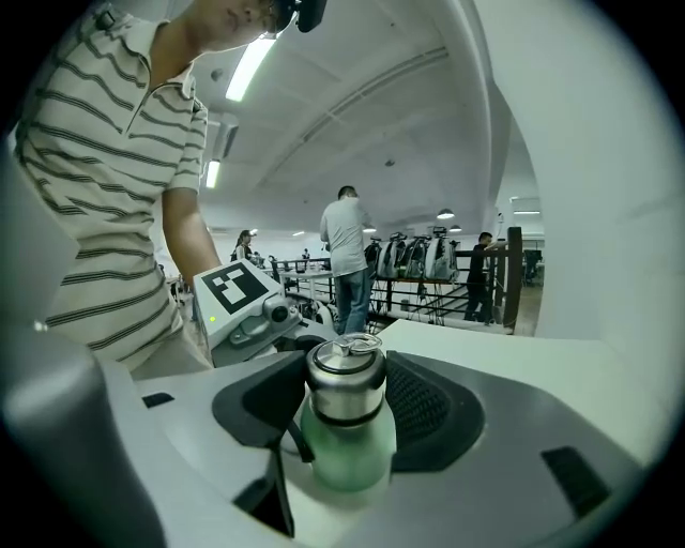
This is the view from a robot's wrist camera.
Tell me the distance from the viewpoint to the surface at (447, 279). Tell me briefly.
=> About 1.31 metres from the camera.
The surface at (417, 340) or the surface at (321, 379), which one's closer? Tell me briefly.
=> The surface at (321, 379), it seems.
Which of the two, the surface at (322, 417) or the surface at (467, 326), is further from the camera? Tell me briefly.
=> The surface at (467, 326) is deeper.
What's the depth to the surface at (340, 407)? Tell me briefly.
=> 0.08 metres from the camera.
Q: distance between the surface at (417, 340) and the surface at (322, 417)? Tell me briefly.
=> About 0.34 metres, straight-line.
